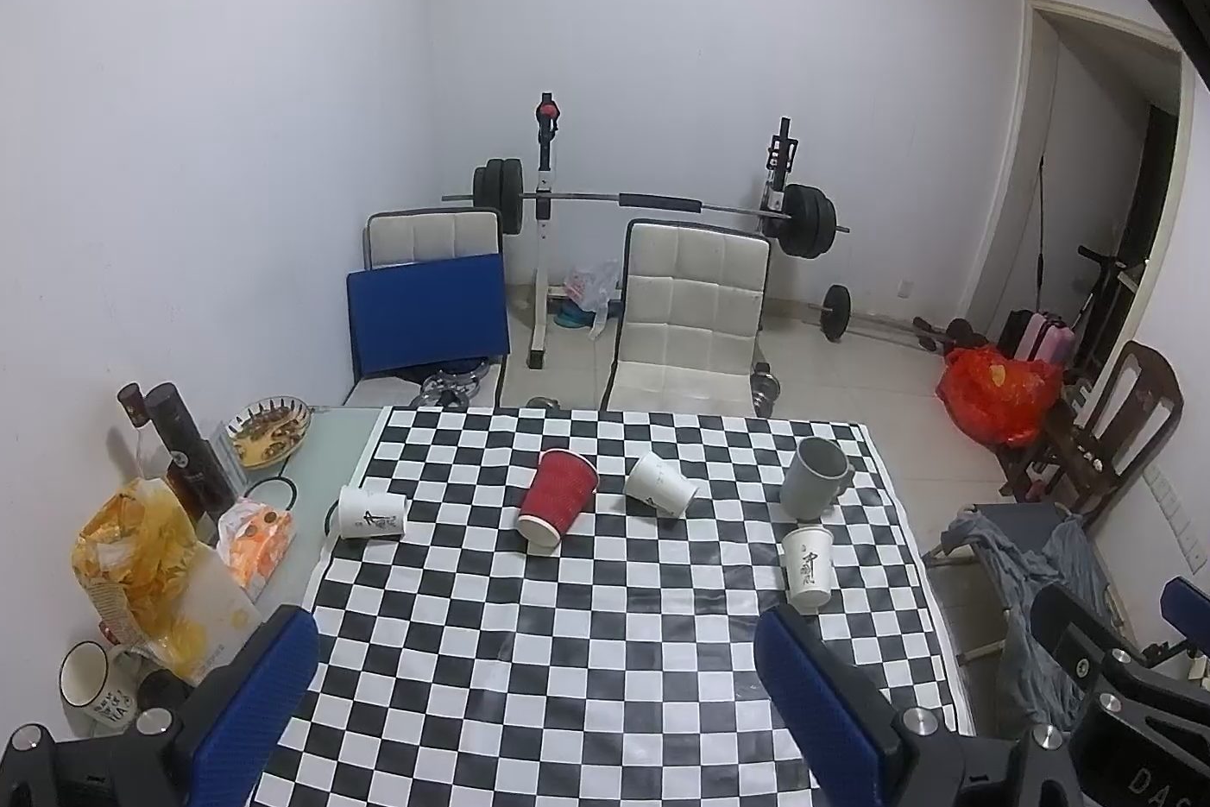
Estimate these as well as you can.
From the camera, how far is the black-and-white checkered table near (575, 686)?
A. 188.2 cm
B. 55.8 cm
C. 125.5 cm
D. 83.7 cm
B.

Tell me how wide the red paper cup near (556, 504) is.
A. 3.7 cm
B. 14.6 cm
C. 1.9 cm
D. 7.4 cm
D.

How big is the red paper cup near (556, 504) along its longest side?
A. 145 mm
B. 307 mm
A.

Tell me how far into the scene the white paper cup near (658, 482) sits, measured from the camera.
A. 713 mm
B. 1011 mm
A.

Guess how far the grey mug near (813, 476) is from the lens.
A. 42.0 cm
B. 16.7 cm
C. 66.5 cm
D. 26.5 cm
C.

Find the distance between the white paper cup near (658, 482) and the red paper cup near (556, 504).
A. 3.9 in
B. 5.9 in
B.

